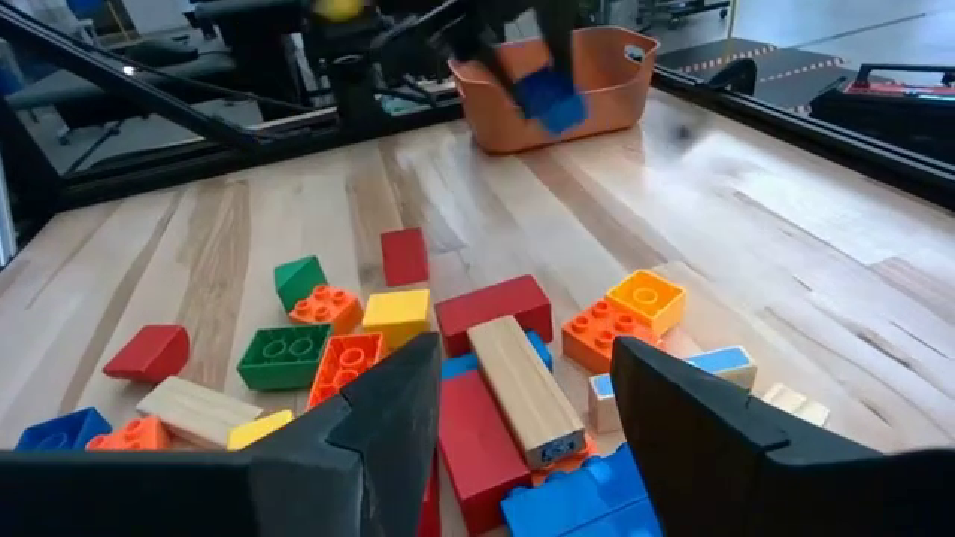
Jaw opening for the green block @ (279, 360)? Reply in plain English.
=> The physical width of the green block @ (279, 360) comes out to 4.6 cm.
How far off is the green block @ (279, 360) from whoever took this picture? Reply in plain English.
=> The green block @ (279, 360) is at a depth of 27.0 cm.
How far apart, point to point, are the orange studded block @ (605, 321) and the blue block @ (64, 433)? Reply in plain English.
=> The blue block @ (64, 433) lies at a distance from the orange studded block @ (605, 321) of about 28.5 cm.
